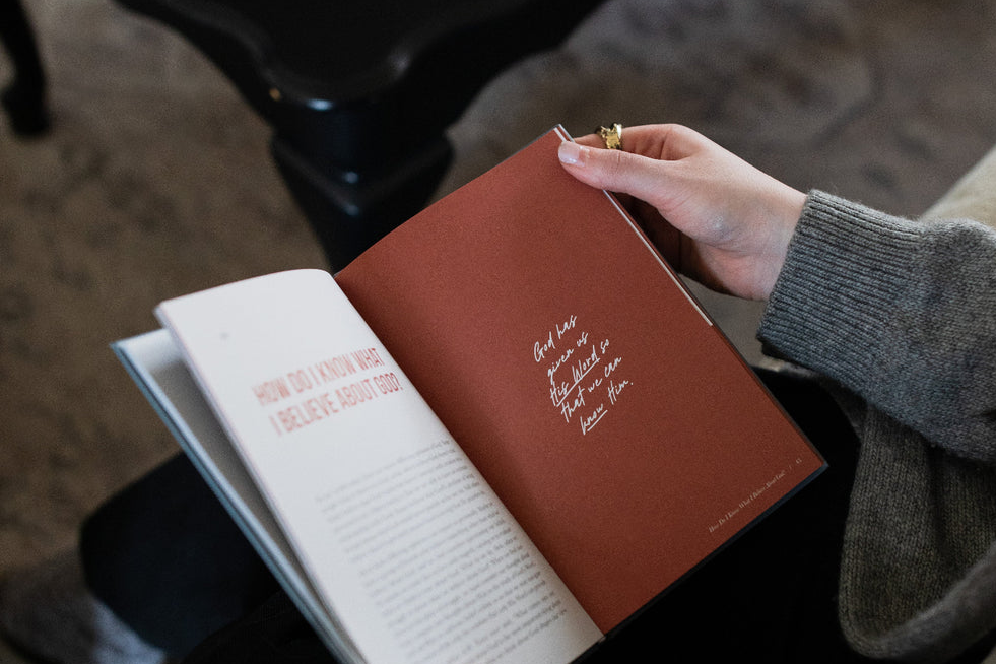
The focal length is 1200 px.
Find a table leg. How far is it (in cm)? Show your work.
Pixel: (358, 195)
Edge pixels: (297, 201), (438, 184)
Span in the image = sqrt((438 - 297)**2 + (201 - 184)**2) = 142 px
True span ~ 9.0 cm
Depth = focal length * true span / span in the image = 1200 * 9.0 / 142 = 76.1 cm
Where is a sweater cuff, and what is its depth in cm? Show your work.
Pixel: (840, 287)
Edge pixels: (811, 369), (868, 209)
Span in the image = sqrt((868 - 811)**2 + (369 - 209)**2) = 170 px
True span ~ 7.5 cm
Depth = focal length * true span / span in the image = 1200 * 7.5 / 170 = 52.9 cm
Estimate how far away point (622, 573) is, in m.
0.498
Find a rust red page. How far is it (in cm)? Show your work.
Pixel: (578, 378)
Edge pixels: (434, 207), (718, 544)
Span in the image = sqrt((718 - 434)**2 + (544 - 207)**2) = 441 px
True span ~ 18.8 cm
Depth = focal length * true span / span in the image = 1200 * 18.8 / 441 = 51.2 cm
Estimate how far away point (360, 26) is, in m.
0.703
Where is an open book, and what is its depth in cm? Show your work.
Pixel: (471, 436)
Edge pixels: (181, 442), (800, 436)
Span in the image = sqrt((800 - 181)**2 + (442 - 436)**2) = 619 px
True span ~ 25.9 cm
Depth = focal length * true span / span in the image = 1200 * 25.9 / 619 = 50.2 cm
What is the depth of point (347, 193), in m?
0.744
